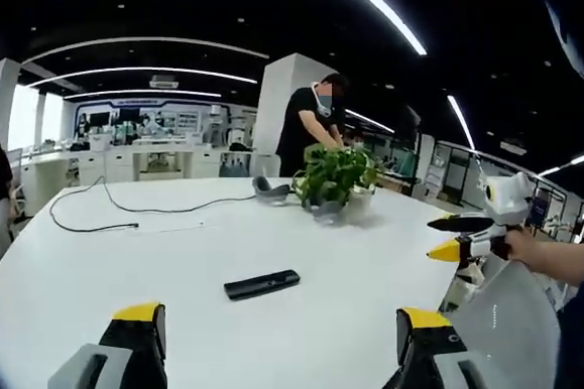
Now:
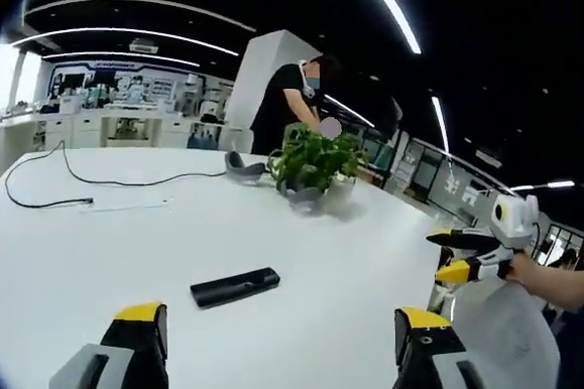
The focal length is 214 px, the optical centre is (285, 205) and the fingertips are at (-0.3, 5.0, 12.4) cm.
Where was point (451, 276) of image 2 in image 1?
[440, 254]
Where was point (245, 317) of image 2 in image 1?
[268, 308]
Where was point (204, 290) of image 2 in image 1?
[234, 288]
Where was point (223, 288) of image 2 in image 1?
[250, 286]
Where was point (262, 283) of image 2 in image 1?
[284, 282]
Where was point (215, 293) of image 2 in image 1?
[243, 290]
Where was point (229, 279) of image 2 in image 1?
[256, 278]
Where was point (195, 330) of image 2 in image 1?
[222, 322]
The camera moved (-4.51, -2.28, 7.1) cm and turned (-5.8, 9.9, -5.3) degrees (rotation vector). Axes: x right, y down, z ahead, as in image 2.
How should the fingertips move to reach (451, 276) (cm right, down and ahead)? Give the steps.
In image 1: (440, 254)
Lens distortion: too large to triangulate
Depth by eye ≈ 19.8 cm
Right of the camera ≈ 21.0 cm
Down from the camera ≈ 9.0 cm
Offset = (right, down, depth) - fingertips = (21.0, 9.0, 19.8) - (-0.3, 5.0, 12.4) = (21.3, 4.0, 7.4) cm
Between the fingers? no
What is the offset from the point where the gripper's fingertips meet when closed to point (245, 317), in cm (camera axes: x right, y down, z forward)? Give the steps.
In image 1: (268, 308)
Lens distortion: too large to triangulate
Depth by eye ≈ 26.6 cm
Right of the camera ≈ -5.6 cm
Down from the camera ≈ 15.8 cm
Offset = (right, down, depth) - fingertips = (-5.6, 15.8, 26.6) - (-0.3, 5.0, 12.4) = (-5.3, 10.8, 14.2) cm
Between the fingers? no
